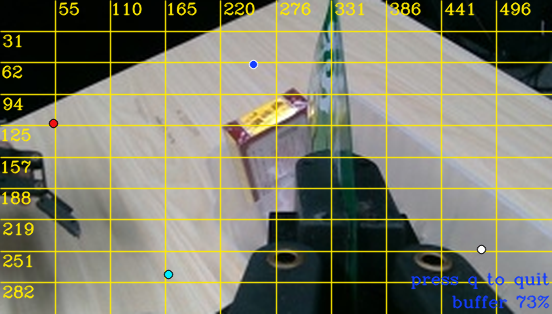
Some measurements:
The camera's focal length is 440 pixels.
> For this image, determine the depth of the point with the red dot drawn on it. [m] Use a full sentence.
Judging by eye, the point with the red dot drawn on it is 0.519 meters from the camera.
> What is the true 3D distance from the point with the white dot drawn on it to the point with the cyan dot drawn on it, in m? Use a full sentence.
Measured point to point, the point with the white dot drawn on it and the point with the cyan dot drawn on it are 0.248 meters apart.
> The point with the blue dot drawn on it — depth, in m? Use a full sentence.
The depth of the point with the blue dot drawn on it is 0.544 meters.
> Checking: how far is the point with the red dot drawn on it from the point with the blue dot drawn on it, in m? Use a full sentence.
The straight-line distance between the point with the red dot drawn on it and the point with the blue dot drawn on it is 0.244 meters.
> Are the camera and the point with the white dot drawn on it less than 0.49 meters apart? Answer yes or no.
Yes
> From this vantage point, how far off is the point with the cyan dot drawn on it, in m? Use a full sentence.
From the lens, the point with the cyan dot drawn on it is about 0.374 meters away.
